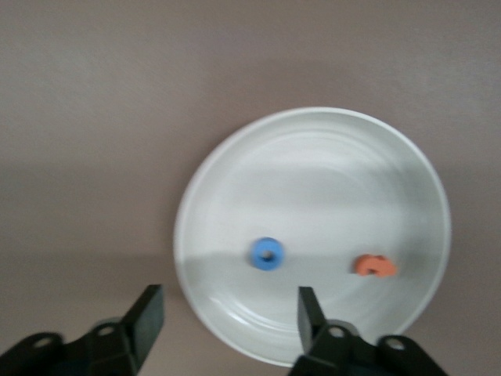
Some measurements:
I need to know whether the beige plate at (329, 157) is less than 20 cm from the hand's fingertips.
Yes
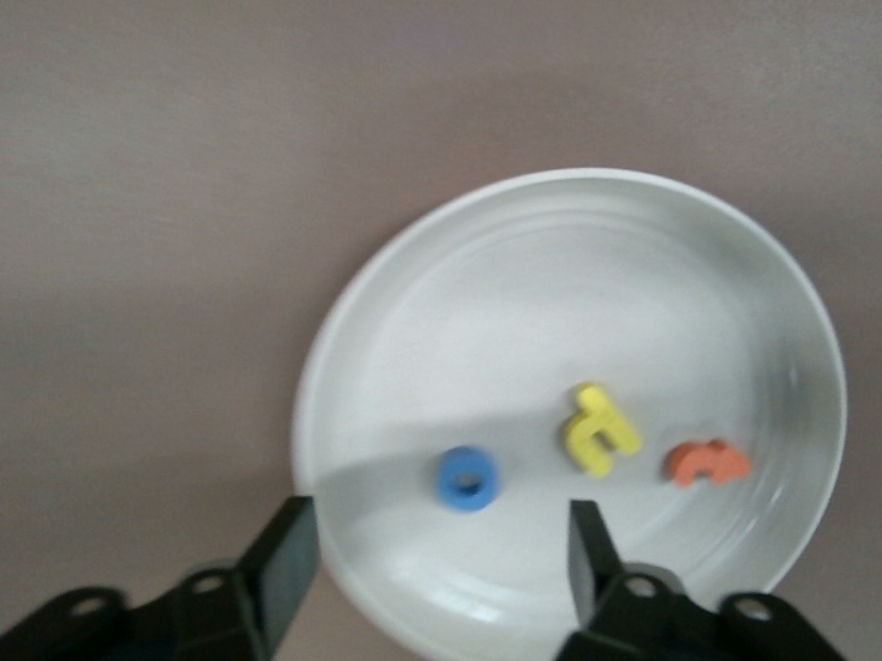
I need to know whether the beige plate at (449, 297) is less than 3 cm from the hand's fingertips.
No
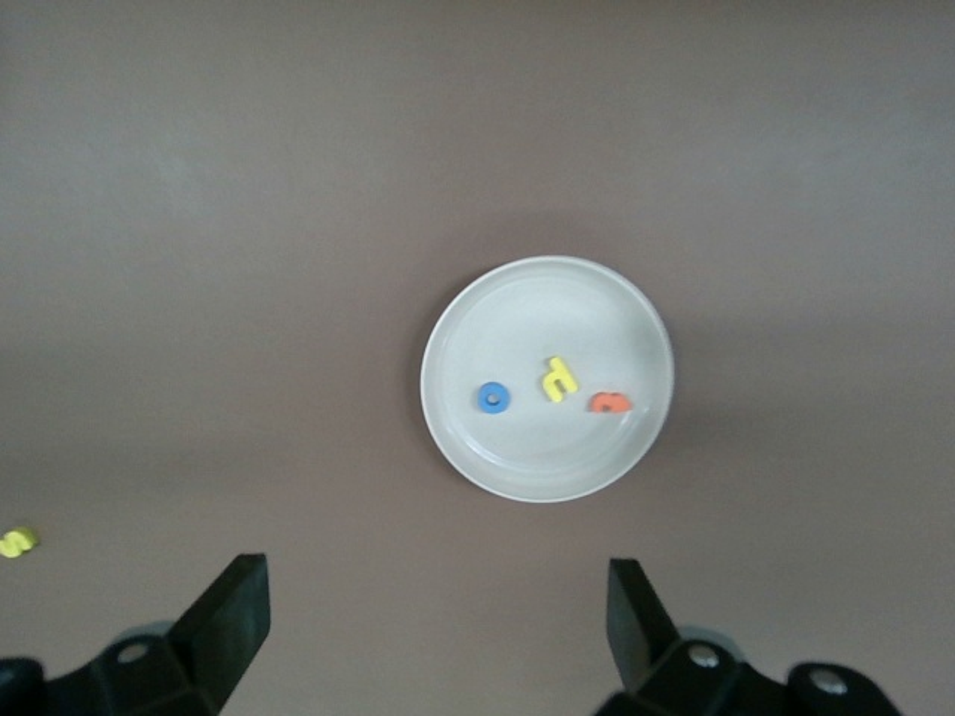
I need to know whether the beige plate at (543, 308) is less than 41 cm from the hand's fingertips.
Yes
